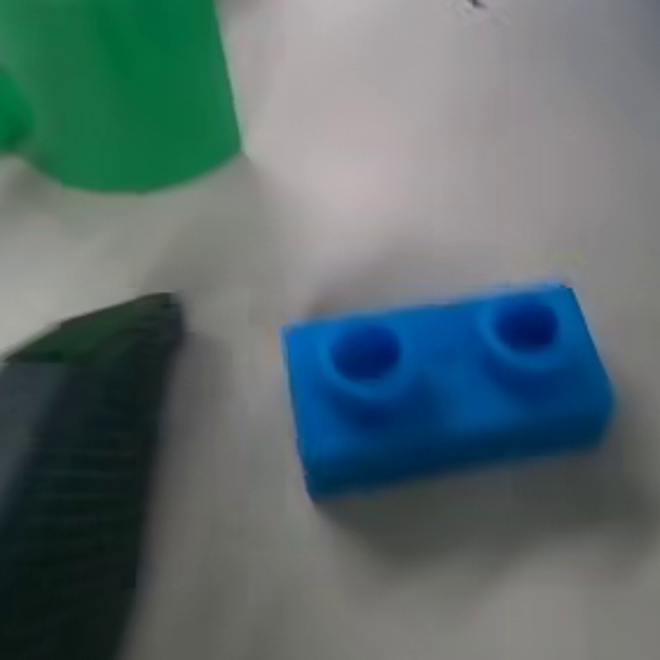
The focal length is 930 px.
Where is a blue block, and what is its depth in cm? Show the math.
Location: (445, 385)
Edges: (294, 414), (597, 355)
Size in pixels = √((597 - 294)² + (414 - 355)²) = 309 px
Real size ≈ 3.1 cm
Depth = focal length × real size / size in pixels = 930 × 3.1 / 309 = 9.3 cm
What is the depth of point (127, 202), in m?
0.117
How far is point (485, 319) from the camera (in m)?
0.092
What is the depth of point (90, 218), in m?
0.115
